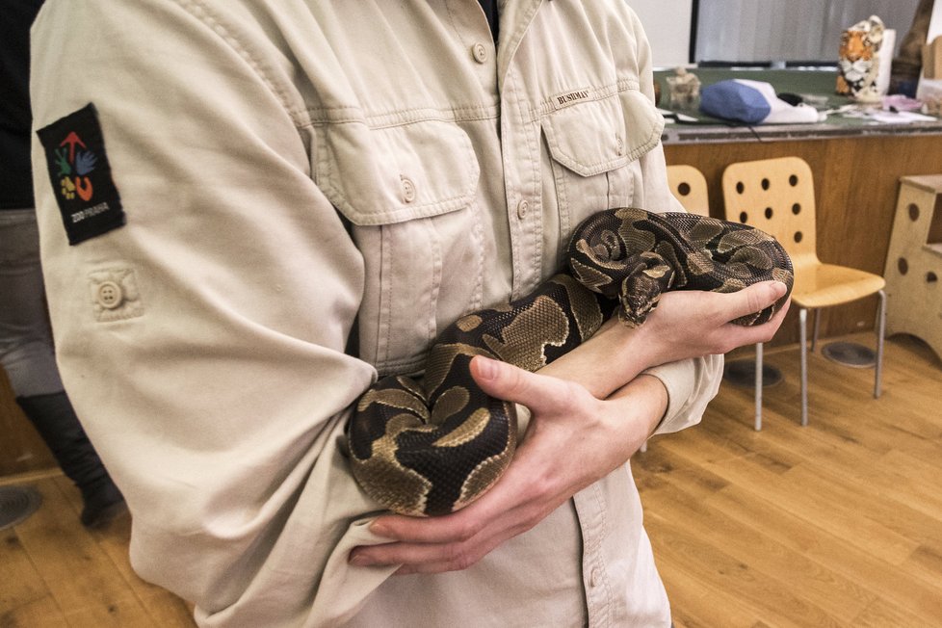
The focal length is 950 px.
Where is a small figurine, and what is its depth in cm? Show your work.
Location: (860, 61)
Edge pixels: (856, 100), (865, 19)
Apparent span = sqrt((865 - 856)^2 + (100 - 19)^2) = 81 px
True span ≈ 23.4 cm
Depth = focal length * true span / apparent span = 950 * 23.4 / 81 = 274.4 cm
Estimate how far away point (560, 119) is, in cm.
93.7
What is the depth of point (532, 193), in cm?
92.6
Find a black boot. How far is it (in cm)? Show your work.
Location: (75, 456)
Edge pixels: (39, 395), (112, 518)
Apparent span = sqrt((112 - 39)^2 + (518 - 395)^2) = 143 px
True span ≈ 26.9 cm
Depth = focal length * true span / apparent span = 950 * 26.9 / 143 = 178.7 cm
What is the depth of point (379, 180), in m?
0.815
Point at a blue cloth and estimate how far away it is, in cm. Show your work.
Location: (735, 102)
Edge pixels: (700, 94), (771, 110)
Apparent span = sqrt((771 - 700)^2 + (110 - 94)^2) = 73 px
True span ≈ 17.4 cm
Depth = focal length * true span / apparent span = 950 * 17.4 / 73 = 226.4 cm
